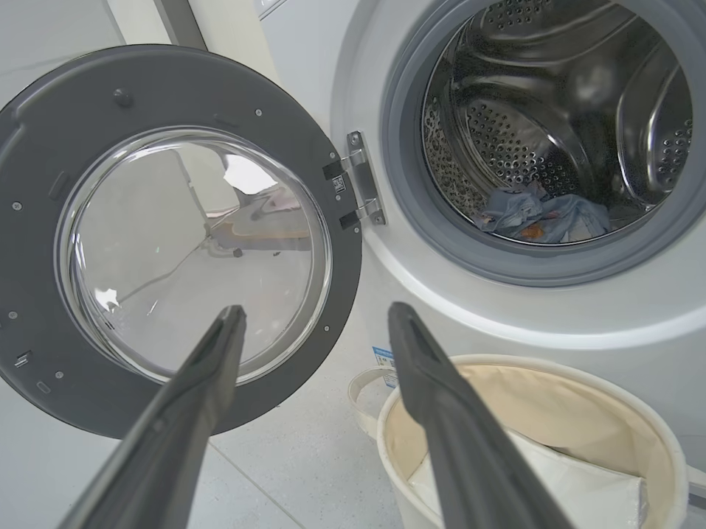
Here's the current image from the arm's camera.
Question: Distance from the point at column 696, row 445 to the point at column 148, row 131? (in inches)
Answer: 26.9 inches.

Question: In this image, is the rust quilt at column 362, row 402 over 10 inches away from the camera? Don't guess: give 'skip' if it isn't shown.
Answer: skip

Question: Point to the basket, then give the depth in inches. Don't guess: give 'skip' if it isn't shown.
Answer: column 653, row 421, 14.9 inches

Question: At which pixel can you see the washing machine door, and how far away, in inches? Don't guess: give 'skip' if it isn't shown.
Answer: column 1, row 243, 11.5 inches

